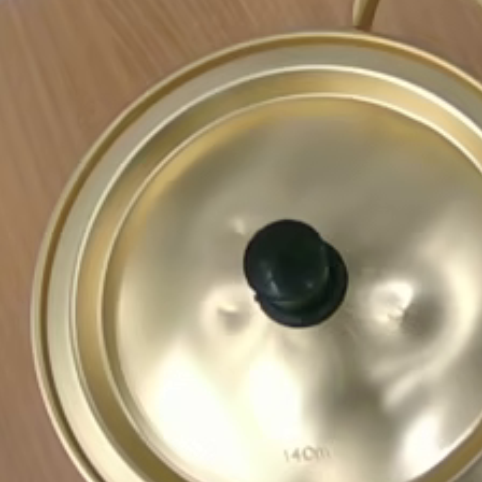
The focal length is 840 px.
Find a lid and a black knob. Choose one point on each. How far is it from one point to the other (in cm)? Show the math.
Lid: at (306, 315), depth: about 24.0 cm
Black knob: at (293, 270), depth: about 22.8 cm
Offset across the image: about 1.2 cm
Depth offset = 24.0 - 22.8 = 1.2 cm
Total distance = sqrt(offset across the image^2 + depth offset^2) = sqrt(1.2^2 + 1.2^2) = 1.7 cm
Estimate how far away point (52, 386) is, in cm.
25.9
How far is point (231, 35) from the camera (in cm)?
35.7
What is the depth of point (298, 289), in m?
0.23
